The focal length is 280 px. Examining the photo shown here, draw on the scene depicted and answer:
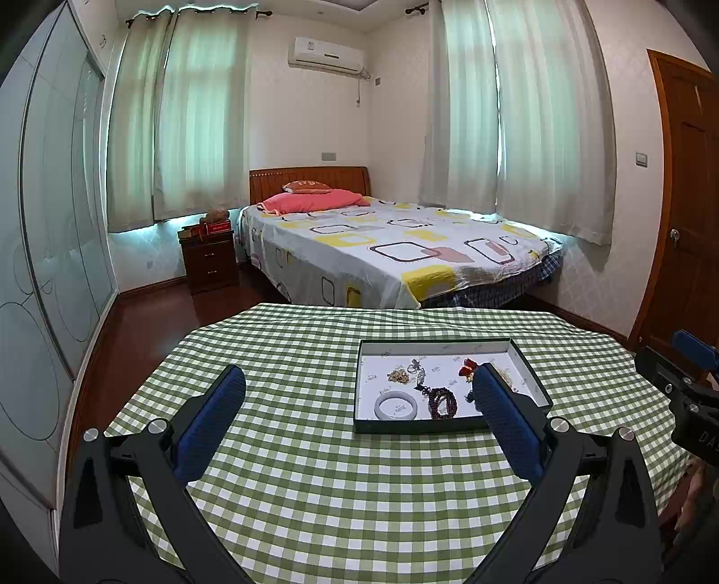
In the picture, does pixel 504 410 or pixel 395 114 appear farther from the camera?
pixel 395 114

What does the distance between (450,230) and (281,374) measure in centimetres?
128.9

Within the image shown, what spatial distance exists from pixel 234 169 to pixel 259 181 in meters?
0.284

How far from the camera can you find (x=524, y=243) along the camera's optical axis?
1395mm

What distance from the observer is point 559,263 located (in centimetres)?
143.6

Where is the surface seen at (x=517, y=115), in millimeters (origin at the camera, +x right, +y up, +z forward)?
(1102, 1218, 1418)

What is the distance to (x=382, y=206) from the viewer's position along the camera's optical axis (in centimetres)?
247.2

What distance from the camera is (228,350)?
563 millimetres

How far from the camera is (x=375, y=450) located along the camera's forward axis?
347 mm

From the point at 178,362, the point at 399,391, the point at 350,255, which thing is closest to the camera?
the point at 399,391

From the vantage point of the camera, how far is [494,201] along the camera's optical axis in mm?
1852

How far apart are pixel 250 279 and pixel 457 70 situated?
252.9 centimetres

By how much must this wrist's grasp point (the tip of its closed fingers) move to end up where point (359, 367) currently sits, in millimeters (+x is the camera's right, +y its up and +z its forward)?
(-1, -106, 357)

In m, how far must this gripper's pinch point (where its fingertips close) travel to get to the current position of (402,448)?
0.297

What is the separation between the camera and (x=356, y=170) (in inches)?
115.44

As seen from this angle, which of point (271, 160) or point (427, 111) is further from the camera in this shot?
point (271, 160)

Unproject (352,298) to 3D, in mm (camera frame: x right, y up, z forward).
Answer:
(-26, -29, 985)

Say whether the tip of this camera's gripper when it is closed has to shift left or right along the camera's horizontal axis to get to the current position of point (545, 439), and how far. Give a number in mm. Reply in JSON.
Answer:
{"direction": "right", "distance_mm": 57}

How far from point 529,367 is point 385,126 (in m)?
2.887

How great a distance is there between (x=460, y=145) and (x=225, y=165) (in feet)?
6.537

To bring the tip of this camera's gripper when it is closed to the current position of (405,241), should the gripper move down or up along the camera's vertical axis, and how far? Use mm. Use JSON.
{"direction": "up", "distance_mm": 241}

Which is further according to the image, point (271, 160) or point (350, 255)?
point (271, 160)

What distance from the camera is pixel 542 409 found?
350 millimetres

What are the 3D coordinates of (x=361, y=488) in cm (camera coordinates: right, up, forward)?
(0.2, -25.4, 28.7)

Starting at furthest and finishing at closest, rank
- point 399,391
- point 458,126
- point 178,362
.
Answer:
point 458,126 > point 178,362 > point 399,391

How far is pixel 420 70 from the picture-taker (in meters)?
1.995

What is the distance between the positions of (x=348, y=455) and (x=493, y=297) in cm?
98.2
